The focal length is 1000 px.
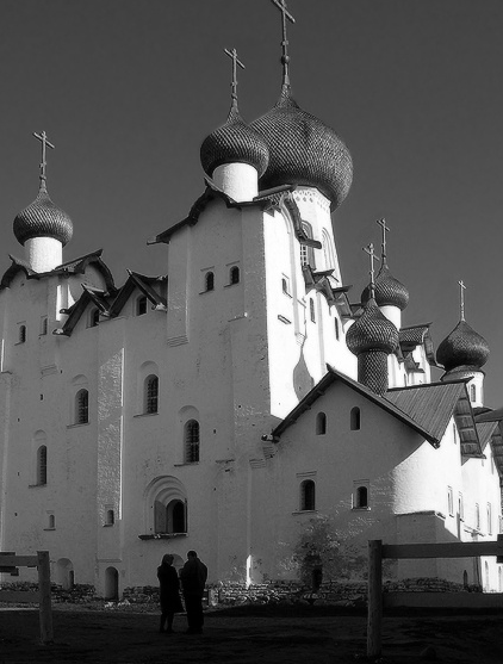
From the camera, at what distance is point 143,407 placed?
30726 millimetres

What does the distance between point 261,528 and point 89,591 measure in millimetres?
6719

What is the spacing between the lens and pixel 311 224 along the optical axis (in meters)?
34.9

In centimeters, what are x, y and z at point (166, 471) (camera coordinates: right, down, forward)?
(-251, 410, 2937)

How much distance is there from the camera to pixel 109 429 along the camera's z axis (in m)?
31.0

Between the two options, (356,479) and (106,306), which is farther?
(106,306)

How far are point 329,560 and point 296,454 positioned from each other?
2.93 meters

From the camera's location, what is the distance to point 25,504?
33320mm

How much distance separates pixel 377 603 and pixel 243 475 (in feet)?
53.9

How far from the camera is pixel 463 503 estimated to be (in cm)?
2972

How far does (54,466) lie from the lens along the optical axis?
107 ft

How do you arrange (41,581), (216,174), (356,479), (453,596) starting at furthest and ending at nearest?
1. (216,174)
2. (356,479)
3. (41,581)
4. (453,596)

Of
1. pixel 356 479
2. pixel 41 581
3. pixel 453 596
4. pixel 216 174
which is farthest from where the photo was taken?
pixel 216 174

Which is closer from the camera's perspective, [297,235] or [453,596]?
[453,596]

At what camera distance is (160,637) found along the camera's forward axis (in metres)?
14.2

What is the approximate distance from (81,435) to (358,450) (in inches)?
400

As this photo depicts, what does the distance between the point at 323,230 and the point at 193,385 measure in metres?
9.26

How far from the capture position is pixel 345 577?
2579 centimetres

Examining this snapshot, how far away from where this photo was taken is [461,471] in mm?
30652

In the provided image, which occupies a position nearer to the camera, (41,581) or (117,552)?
(41,581)

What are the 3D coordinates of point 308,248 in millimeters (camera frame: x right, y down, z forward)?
(1933, -2850, 34136)

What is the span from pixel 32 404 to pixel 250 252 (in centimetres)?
1037

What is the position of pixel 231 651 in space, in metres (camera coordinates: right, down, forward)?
(-0.23, 3.74, 11.70)
